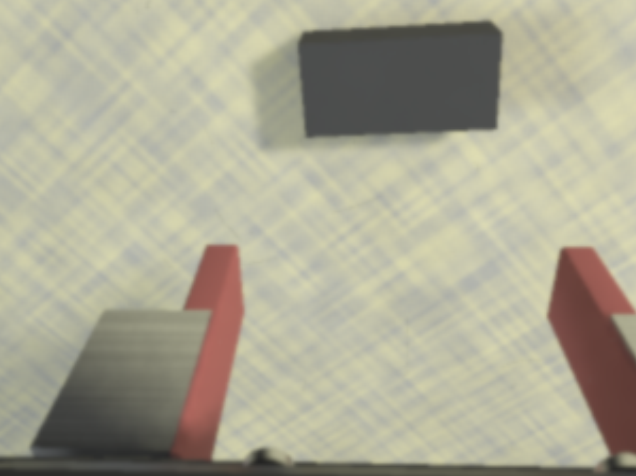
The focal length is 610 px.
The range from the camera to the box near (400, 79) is 0.191 metres.
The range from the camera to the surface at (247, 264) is 0.257 metres.
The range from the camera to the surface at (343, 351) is 0.277 metres.
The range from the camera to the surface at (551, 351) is 0.269 metres.
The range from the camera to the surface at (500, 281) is 0.253 metres.
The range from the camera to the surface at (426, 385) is 0.284 metres.
